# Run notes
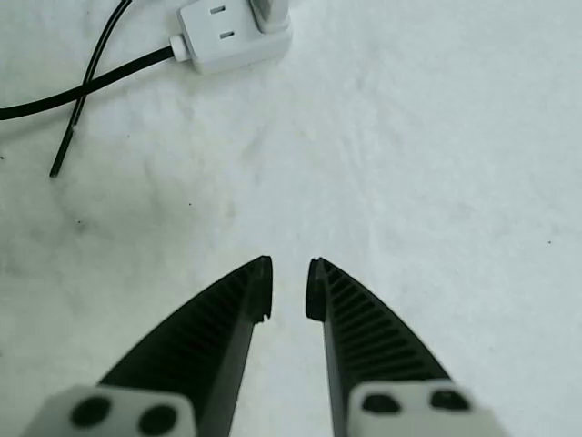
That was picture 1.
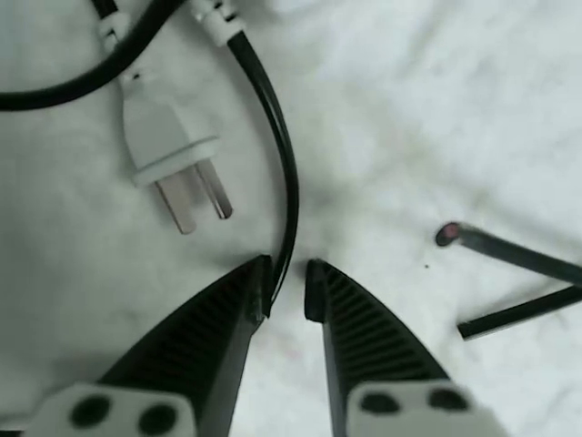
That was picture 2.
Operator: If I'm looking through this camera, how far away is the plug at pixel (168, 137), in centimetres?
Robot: 9.9 cm.
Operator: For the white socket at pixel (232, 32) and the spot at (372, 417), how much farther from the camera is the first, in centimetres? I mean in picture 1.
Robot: 11.6 cm.
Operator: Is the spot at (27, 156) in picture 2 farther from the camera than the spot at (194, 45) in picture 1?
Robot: No.
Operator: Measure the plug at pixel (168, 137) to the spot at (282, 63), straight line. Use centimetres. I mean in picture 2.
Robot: 3.3 cm.
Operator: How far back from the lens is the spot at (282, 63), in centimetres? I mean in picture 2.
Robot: 10.0 cm.
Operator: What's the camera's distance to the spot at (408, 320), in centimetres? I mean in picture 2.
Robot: 12.5 cm.
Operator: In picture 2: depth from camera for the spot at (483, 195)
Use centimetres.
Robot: 11.0 cm.
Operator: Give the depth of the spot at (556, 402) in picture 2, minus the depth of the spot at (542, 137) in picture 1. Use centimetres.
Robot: -7.7 cm.
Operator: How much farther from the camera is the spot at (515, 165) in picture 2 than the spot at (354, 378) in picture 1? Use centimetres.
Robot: 2.2 cm.
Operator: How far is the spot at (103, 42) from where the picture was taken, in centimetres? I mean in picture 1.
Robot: 20.5 cm.
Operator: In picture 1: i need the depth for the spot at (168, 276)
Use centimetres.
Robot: 20.9 cm.
